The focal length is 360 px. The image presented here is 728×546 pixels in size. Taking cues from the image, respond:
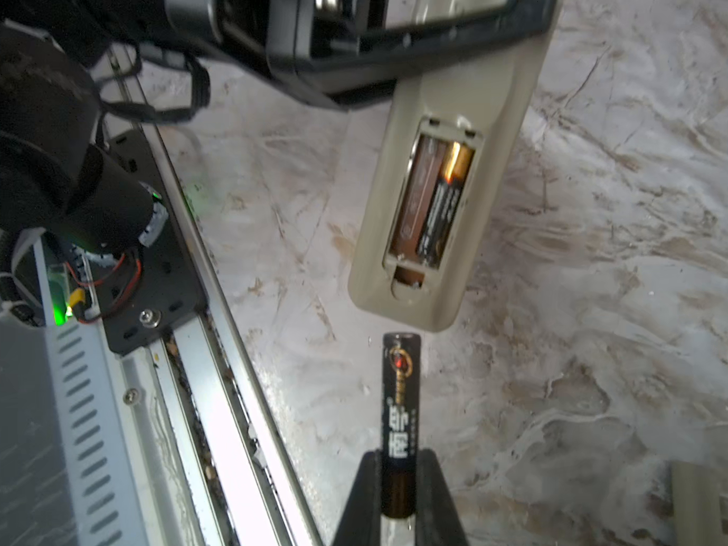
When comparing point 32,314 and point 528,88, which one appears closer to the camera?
point 528,88

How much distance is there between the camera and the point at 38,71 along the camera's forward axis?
0.206 metres

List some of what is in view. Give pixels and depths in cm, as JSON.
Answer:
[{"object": "seated battery", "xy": [443, 205], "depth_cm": 13.2}, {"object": "held battery", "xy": [400, 392], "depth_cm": 8.9}, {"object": "pale flat strip", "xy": [695, 524], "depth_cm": 18.2}]

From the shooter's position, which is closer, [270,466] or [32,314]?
[270,466]

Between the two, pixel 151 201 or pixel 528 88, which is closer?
pixel 528 88

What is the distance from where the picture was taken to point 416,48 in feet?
0.363

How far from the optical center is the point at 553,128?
29.7cm

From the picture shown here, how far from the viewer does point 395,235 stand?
13.9 cm

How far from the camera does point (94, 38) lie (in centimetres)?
13.8

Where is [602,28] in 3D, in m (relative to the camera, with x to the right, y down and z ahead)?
(0.240, -0.230, 0.332)

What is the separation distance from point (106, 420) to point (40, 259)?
0.522 ft

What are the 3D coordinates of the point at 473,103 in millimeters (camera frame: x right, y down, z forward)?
(38, -55, 119)

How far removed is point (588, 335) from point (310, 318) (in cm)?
19.6

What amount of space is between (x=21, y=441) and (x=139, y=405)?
0.080m

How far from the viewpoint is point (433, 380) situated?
9.37 inches

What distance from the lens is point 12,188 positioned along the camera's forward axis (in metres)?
0.205

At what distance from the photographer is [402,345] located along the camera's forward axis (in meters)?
0.091

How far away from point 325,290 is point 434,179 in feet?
0.531
